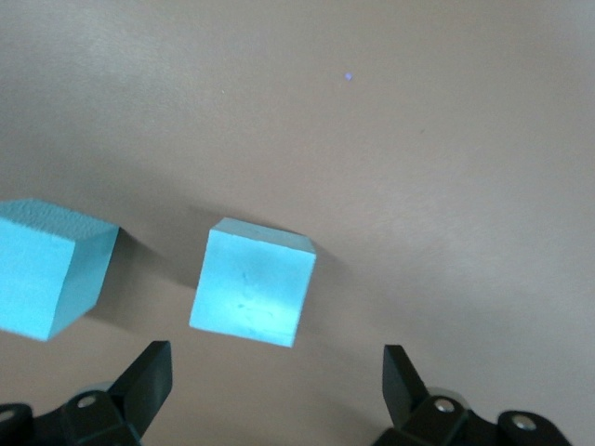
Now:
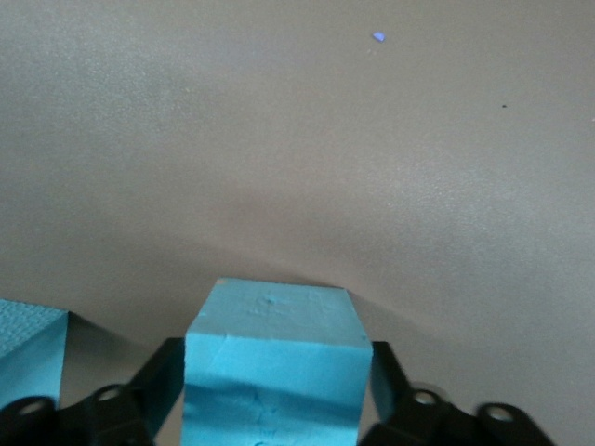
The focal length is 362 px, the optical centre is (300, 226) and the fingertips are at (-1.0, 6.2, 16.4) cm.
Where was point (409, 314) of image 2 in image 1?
[348, 260]
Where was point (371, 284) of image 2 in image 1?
[324, 236]
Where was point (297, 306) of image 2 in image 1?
[275, 236]
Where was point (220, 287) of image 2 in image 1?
[226, 220]
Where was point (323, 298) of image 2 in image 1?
[292, 236]
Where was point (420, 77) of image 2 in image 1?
[371, 106]
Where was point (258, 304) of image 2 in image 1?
[251, 230]
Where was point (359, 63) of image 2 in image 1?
[333, 91]
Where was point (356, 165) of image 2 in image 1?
[323, 155]
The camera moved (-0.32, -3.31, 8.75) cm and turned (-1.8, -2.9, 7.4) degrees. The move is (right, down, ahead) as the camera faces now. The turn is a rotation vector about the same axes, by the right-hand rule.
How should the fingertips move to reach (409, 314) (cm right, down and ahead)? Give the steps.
Match in image 1: (348, 260)
Lens distortion: small
Without the rotation = (348, 260) rotated by (1.8, 2.9, -7.4) degrees = (370, 241)
Parallax in y = 241 - 314 = -73 px
Pixels from centre = 241 - 226 = 15 px
Depth = (focal length * move down - pixels from centre * move ahead) / parallax = (362 * (-3.31) - 15 * 8.75) / (-73) = (-1198.22 - 131.25) / (-73) = -1329.47 / (-73) = 18.2 cm
Right of the camera = (x - centre x) * depth / focal length = (409 - 300) * 18.2 / 362 = 5.5 cm
Down from the camera = (y - centre y) * depth / focal length = (314 - 226) * 18.2 / 362 = 4.4 cm
Offset = (right, down, depth) - fingertips = (5.5, 4.4, 18.2) - (-1.0, 6.2, 16.4) = (6.5, -1.8, 1.8) cm
Would closing now pinch that exact spot? no
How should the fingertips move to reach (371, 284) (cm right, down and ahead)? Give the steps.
Match in image 1: (324, 236)
Lens distortion: small
Without the rotation = (324, 236) rotated by (1.8, 2.9, -7.4) degrees = (343, 220)
Parallax in y = 220 - 284 = -64 px
Pixels from centre = 220 - 226 = -6 px
Depth = (focal length * move down - pixels from centre * move ahead) / parallax = (362 * (-3.31) - (-6) * 8.75) / (-64) = (-1198.22 - (-52.5)) / (-64) = -1145.72 / (-64) = 17.9 cm
Right of the camera = (x - centre x) * depth / focal length = (371 - 300) * 17.9 / 362 = 3.5 cm
Down from the camera = (y - centre y) * depth / focal length = (284 - 226) * 17.9 / 362 = 2.9 cm
Offset = (right, down, depth) - fingertips = (3.5, 2.9, 17.9) - (-1.0, 6.2, 16.4) = (4.5, -3.3, 1.5) cm
Would closing now pinch that exact spot? no
